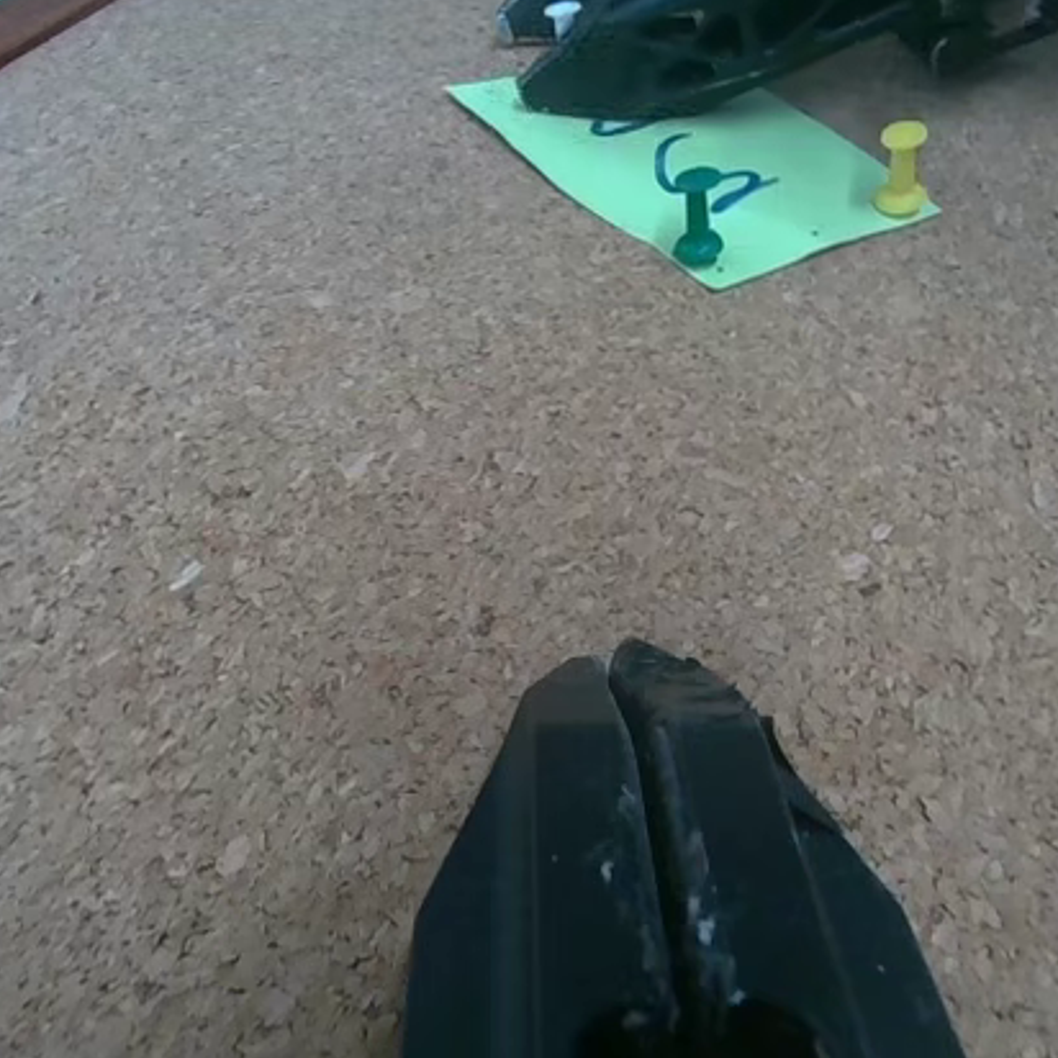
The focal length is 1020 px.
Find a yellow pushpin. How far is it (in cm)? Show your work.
Position in the image: (900, 199)
Endpoints: (900, 121), (900, 216)
Apparent span = 216 - 121 = 95 px
Physical span ≈ 1.5 cm
Depth = focal length · physical span / apparent span = 1020 · 1.5 / 95 = 16.1 cm
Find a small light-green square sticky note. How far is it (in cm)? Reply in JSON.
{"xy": [792, 199], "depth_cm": 17.0}
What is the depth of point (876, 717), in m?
0.108
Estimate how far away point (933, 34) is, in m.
0.187
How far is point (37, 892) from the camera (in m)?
0.095
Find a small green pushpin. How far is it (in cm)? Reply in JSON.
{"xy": [699, 242], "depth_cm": 15.6}
